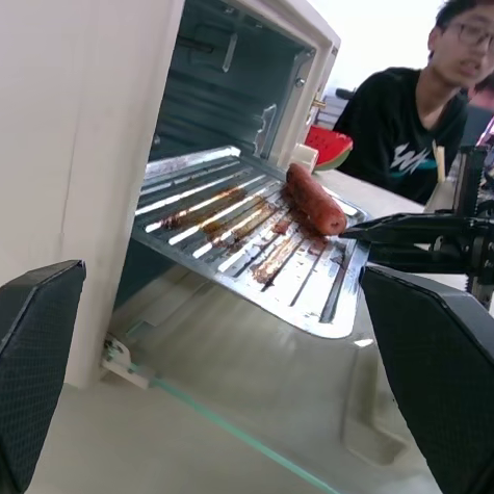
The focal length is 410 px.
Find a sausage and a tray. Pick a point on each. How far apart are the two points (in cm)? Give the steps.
Sausage: at (313, 202), depth ≈ 31.1 cm
Tray: at (211, 212), depth ≈ 27.2 cm
Difference across the image ≈ 8.0 cm
Depth difference = 31.1 - 27.2 = 3.9 cm
Distance = sqrt(difference across the image^2 + depth difference^2) = sqrt(8.0^2 + 3.9^2) = 8.9 cm
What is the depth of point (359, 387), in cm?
25.1
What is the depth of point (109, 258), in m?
0.159
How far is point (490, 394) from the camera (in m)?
0.061
